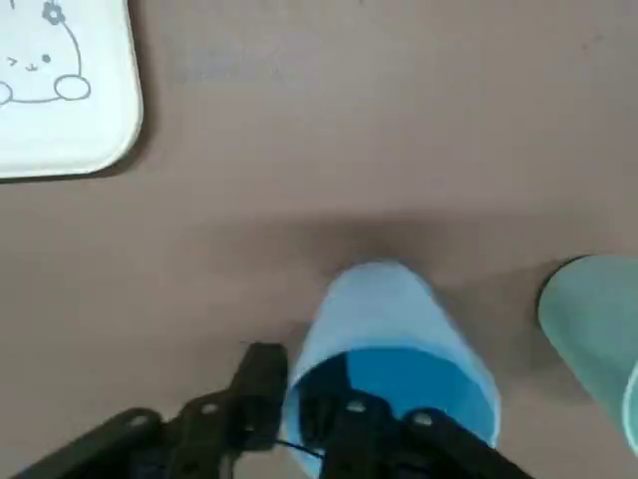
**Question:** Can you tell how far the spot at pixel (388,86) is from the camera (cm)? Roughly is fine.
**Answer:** Roughly 19 centimeters from the viewpoint.

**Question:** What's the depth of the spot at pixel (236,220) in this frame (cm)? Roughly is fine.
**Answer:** 20 centimeters from the camera.

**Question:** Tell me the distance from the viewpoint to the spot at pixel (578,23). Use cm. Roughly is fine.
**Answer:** Somewhere near 18 centimeters.

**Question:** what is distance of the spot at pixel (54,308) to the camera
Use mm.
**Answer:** Roughly 219 millimeters.

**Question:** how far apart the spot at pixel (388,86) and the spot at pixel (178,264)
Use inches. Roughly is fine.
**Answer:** Somewhere around 6 inches.

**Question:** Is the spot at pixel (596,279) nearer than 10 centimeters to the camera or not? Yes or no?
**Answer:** No

